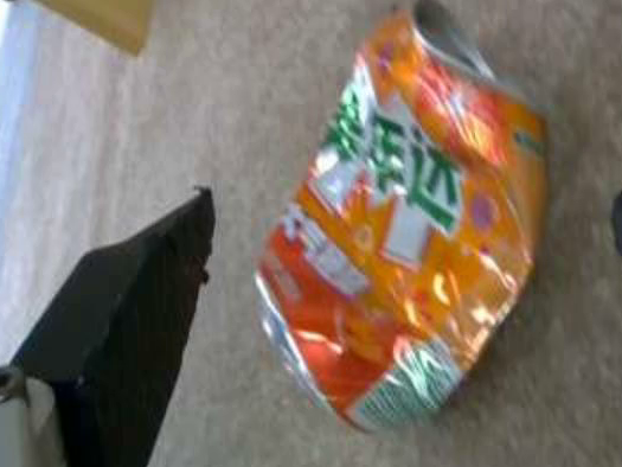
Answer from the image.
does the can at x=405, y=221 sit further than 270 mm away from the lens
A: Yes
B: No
B
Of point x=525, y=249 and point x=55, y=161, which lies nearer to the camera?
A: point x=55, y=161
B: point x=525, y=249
B
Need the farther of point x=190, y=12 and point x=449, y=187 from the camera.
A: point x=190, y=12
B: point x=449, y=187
A
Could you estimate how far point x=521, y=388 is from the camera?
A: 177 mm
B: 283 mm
A
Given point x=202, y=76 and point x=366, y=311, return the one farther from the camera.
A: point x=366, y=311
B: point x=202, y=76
B
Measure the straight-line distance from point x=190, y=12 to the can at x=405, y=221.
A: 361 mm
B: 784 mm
A
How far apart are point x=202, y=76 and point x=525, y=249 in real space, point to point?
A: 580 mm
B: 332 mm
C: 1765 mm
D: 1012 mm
B
